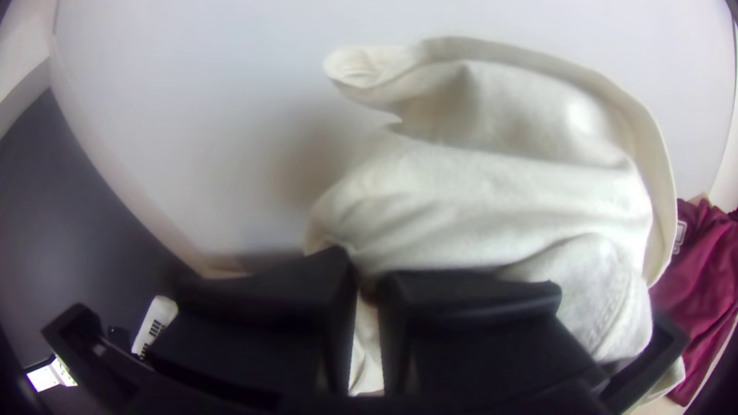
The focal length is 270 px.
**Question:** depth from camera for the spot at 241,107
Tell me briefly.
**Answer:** The camera sees the spot at 241,107 at a depth of 384 millimeters.

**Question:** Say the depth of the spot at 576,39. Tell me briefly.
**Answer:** The spot at 576,39 appears at a camera distance of 213 millimeters.

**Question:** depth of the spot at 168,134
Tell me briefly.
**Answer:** The distance from the camera to the spot at 168,134 is 468 millimeters.

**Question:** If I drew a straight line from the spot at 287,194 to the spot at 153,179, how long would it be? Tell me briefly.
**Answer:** The distance separating the spot at 287,194 and the spot at 153,179 is roughly 520 millimeters.

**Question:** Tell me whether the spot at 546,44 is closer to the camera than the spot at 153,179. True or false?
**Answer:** true

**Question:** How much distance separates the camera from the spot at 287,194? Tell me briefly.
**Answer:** The depth of the spot at 287,194 is 500 millimeters.

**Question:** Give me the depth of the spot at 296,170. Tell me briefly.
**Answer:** The distance between the lens and the spot at 296,170 is 451 millimeters.

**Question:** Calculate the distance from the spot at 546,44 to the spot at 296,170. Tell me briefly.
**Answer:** The estimated distance from the spot at 296,170 to the spot at 546,44 is 429 millimeters.

